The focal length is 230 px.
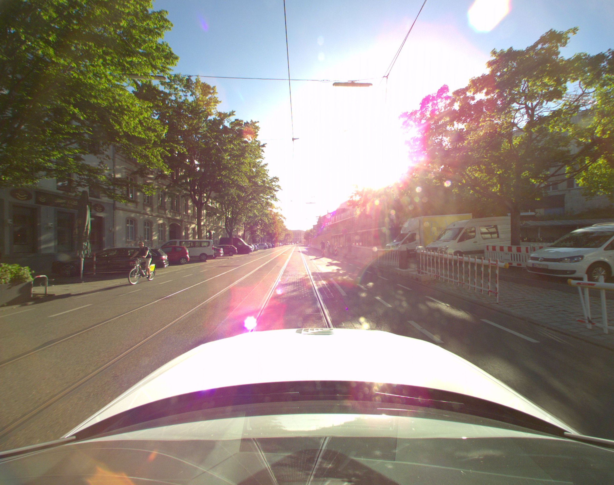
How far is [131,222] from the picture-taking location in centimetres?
2045

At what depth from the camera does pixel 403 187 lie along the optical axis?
14.7 metres

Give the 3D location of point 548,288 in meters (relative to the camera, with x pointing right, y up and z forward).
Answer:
(7.23, -1.42, 7.00)

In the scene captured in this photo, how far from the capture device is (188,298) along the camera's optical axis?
6449mm

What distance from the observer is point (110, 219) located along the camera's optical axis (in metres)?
17.9

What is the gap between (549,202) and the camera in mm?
36940

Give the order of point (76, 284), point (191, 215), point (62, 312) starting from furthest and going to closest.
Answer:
point (191, 215) → point (76, 284) → point (62, 312)

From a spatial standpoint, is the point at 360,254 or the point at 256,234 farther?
the point at 256,234

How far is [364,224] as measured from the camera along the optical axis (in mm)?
39934

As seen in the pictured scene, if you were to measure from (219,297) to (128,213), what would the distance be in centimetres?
1917

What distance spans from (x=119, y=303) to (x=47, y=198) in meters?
13.2

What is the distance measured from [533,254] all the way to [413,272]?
3976 millimetres

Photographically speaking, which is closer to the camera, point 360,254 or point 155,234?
point 360,254

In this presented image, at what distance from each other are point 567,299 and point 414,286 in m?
3.65

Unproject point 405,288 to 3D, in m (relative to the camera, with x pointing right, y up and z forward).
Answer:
(3.21, -1.57, 7.81)

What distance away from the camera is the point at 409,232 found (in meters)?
18.6

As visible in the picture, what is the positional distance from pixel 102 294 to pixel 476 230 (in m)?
17.3

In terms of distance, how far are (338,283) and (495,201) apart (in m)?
11.5

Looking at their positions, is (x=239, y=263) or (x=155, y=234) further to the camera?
(x=155, y=234)

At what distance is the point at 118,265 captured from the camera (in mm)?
12164

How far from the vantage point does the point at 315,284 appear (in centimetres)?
856

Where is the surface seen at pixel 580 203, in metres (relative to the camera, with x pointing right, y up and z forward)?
(40.52, 5.56, 34.53)

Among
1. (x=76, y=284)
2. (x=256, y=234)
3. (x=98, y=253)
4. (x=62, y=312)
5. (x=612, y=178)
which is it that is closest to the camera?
(x=62, y=312)
